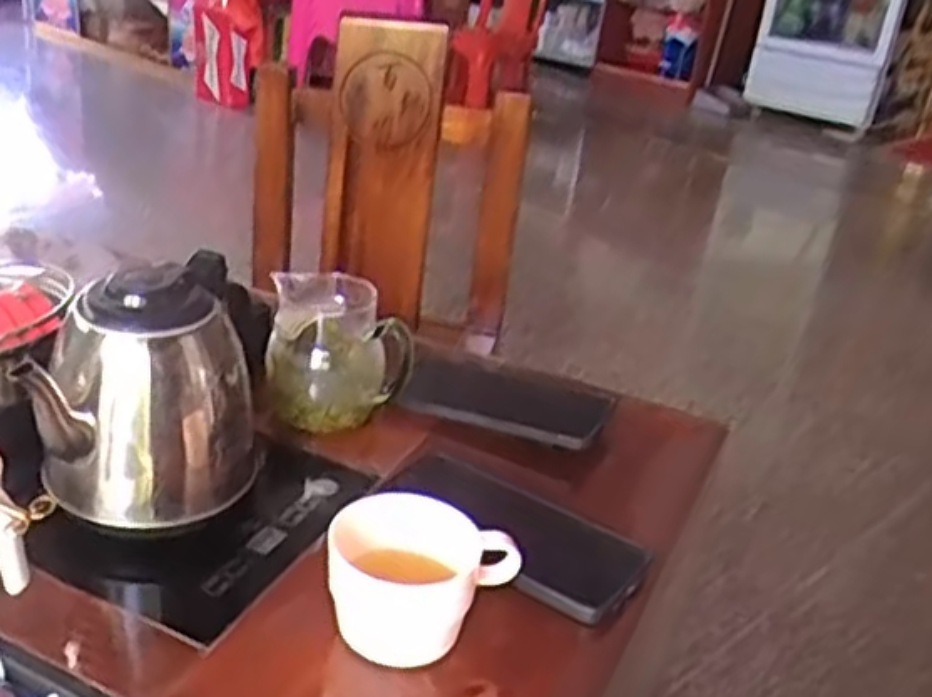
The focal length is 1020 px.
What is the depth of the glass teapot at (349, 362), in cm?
74.4
